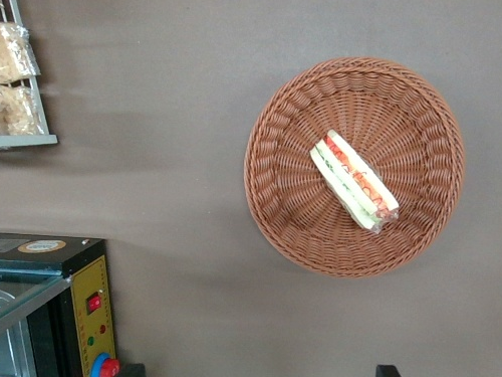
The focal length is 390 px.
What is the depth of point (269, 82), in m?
0.539
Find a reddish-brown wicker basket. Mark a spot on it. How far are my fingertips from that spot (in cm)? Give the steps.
Where the fingertips would meet: pixel (264, 370), depth ≈ 16.3 cm
Reddish-brown wicker basket: pixel (389, 114), depth ≈ 53.4 cm
Ahead = object depth − fingertip depth = 53.4 − 16.3 = 37.1 cm
Right of the fingertips ≈ 14.4 cm
Down from the fingertips ≈ -23.3 cm
Total distance = √(ahead² + right² + down²) = √(37.1² + 14.4² + (-23.3)²) = 46.1 cm
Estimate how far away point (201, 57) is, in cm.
53.3
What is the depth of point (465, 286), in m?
0.617
